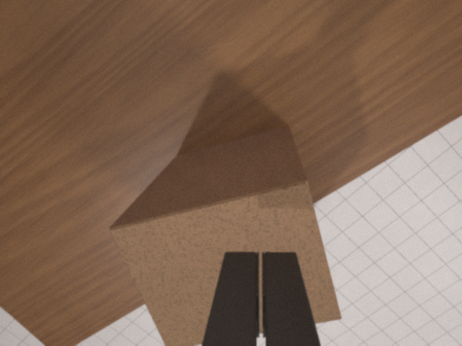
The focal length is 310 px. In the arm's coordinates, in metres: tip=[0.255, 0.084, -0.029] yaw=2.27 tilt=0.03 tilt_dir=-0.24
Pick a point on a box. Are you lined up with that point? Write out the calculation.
Box: pixel (218, 219)
Going straight down, the gripper lands at: (261, 227)
Gap right in the image ≈ -0.015 m
Gap up in the image ≈ 0.002 m
Image right, in the arm's axes = (cos(yaw), sin(yaw)) = (cos(2.27), sin(2.27)) = (-0.644, 0.765)
Image up, in the arm's axes = (-sin(yaw), cos(yaw)) = (-0.765, -0.644)
Move = gap right × image right + gap up × image up = -0.015 × (-0.644, 0.765) + 0.002 × (-0.765, -0.644) = (0.008, -0.013) m
Goal = tip + move = (0.255, 0.084) + (0.008, -0.013) = (0.263, 0.071) m
Length of the move = √(0.008² + (-0.013)²) = 0.015 m
Lined up (within 0.02 m)? 0.015 < 0.02, so yes
